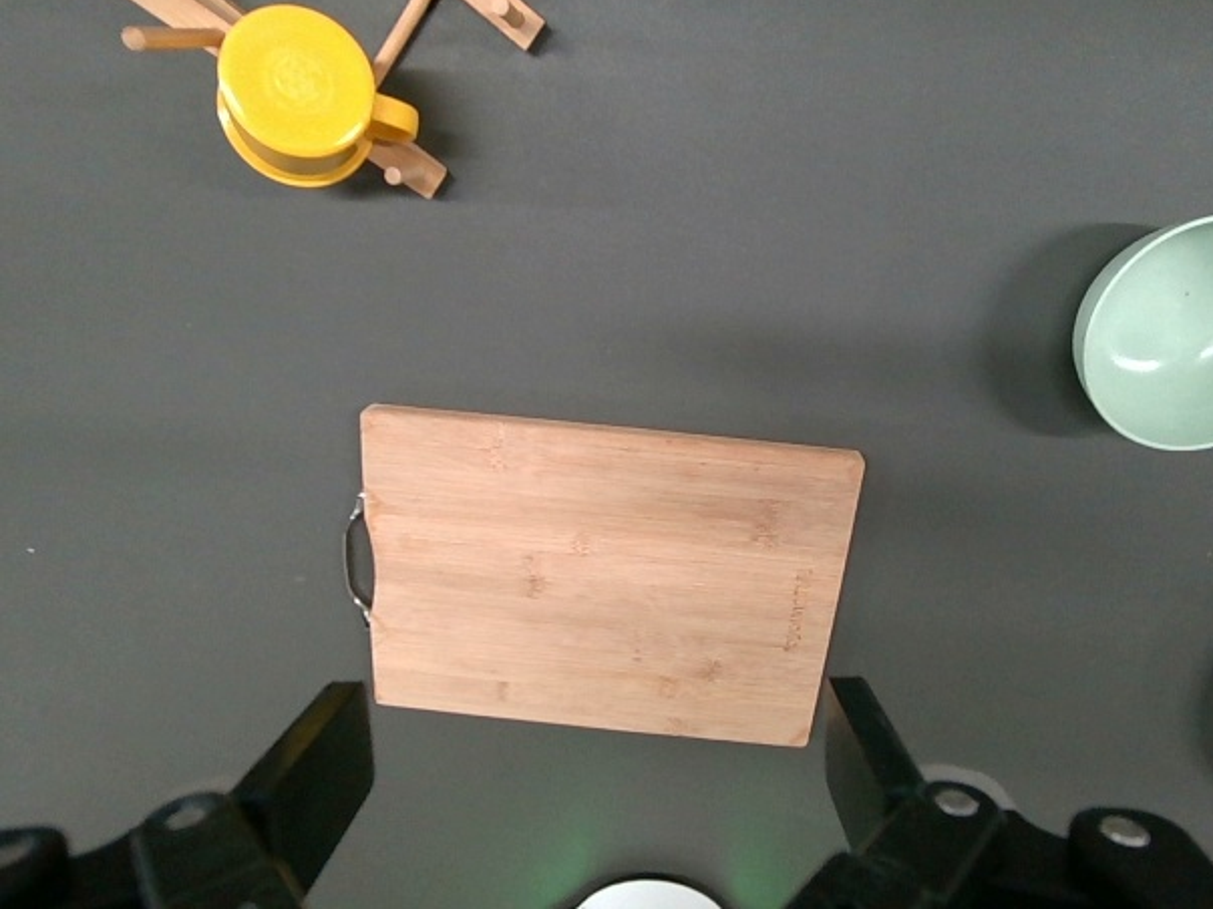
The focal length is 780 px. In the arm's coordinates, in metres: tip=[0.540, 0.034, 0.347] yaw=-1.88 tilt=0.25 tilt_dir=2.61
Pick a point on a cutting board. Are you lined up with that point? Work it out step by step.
Cutting board: pixel (614, 578)
Where the gripper would land: (662, 353)
Error right in the picture ~ -0.036 m
Error up in the picture ~ -0.156 m
Picture right, in the arm's axes = (cos(yaw), sin(yaw)) = (cos(-1.88), sin(-1.88)) = (-0.304, -0.953)
Picture up, in the arm's axes = (-sin(yaw), cos(yaw)) = (0.953, -0.304)
Move = error right * picture right + error up * picture up = -0.036 * (-0.304, -0.953) + (-0.156) * (0.953, -0.304) = (-0.138, 0.082) m
New position = tip + move = (0.540, 0.034) + (-0.138, 0.082) = (0.402, 0.116) m
Distance to move = sqrt((-0.138)**2 + 0.082**2) = 0.161 m
Lined up (within 0.02 m)? 0.161 >= 0.02, so no
